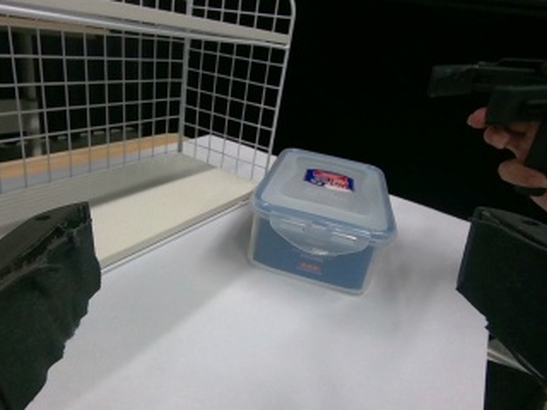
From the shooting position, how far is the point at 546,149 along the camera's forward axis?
31.3 cm

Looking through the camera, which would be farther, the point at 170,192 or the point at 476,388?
the point at 170,192

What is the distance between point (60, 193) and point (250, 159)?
0.34 m

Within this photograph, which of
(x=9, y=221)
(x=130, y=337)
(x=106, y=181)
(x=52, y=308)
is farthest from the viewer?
(x=106, y=181)

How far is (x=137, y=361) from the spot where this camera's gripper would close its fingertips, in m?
0.17

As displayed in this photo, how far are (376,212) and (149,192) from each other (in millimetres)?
247

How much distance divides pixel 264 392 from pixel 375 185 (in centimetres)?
24.6

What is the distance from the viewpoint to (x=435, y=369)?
10.70 inches

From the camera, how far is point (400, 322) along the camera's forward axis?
31.3 cm

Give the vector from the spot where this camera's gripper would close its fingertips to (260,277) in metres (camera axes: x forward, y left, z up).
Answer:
(0.219, 0.012, -0.058)

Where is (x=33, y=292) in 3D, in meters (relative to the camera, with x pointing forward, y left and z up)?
(0.058, 0.040, -0.015)

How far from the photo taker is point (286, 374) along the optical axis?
242 millimetres

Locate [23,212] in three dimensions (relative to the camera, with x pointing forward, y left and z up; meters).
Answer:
(0.328, 0.235, -0.007)

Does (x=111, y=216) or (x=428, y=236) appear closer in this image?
(x=111, y=216)

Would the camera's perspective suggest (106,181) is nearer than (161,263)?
No

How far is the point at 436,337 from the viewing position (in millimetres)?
304

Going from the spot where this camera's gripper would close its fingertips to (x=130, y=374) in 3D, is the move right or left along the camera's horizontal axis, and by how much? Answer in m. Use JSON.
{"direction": "left", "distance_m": 0.087}

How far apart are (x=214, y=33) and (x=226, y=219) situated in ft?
0.64

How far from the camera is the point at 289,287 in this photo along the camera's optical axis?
0.33 m

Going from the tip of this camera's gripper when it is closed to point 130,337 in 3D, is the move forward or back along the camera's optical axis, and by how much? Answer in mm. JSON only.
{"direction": "forward", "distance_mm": 130}

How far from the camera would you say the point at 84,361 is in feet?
0.72

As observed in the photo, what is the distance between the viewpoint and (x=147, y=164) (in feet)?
1.61

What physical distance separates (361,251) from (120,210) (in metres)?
0.23

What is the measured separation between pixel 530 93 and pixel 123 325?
32.2 centimetres

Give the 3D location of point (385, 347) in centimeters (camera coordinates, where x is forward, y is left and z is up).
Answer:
(28.2, -8.2, -10.6)

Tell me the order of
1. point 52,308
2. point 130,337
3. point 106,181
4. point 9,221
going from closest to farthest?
point 52,308
point 130,337
point 9,221
point 106,181

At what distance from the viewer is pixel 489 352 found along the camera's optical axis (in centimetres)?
30.2
